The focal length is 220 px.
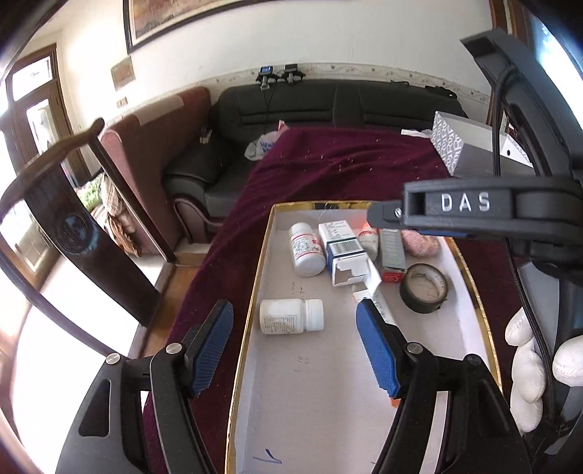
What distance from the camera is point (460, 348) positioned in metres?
0.169

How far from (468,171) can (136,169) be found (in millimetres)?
1314

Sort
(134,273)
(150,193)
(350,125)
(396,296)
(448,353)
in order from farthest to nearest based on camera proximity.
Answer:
1. (350,125)
2. (150,193)
3. (134,273)
4. (396,296)
5. (448,353)

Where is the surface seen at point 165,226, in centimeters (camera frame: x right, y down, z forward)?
(-76.5, -12.5, 119.6)

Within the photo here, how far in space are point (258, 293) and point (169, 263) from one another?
0.575 meters

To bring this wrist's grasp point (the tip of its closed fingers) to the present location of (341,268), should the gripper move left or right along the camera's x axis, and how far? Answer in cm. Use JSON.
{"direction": "right", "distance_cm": 4.7}

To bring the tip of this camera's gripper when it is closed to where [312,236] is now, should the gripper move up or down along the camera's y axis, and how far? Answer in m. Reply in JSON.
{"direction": "up", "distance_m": 0.047}

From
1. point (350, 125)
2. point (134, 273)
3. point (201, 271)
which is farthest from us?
point (350, 125)

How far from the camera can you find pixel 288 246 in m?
0.287

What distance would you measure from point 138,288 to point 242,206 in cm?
37.3

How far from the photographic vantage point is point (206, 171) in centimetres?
110.5

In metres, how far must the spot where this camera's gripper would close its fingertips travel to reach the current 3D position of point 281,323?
0.066

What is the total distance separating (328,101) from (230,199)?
0.865 metres

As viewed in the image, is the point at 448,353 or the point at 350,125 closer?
the point at 448,353

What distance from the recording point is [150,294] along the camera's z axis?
0.510 m

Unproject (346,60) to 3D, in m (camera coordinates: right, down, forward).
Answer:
(0.374, -1.299, 1.121)

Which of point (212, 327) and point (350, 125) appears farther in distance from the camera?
point (350, 125)

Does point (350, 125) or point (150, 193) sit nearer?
point (150, 193)

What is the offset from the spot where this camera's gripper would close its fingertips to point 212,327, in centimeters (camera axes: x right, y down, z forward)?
(-3.4, 0.0, -4.3)

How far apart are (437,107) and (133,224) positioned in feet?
7.001

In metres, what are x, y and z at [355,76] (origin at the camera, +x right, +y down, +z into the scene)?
(0.448, -1.205, 1.202)

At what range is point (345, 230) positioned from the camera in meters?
0.249

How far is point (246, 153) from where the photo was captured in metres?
1.296

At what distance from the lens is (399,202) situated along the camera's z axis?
0.409 feet

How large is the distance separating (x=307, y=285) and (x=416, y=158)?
43.0 cm

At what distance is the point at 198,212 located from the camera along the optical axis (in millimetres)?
1207

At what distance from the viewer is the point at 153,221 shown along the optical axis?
1095 mm
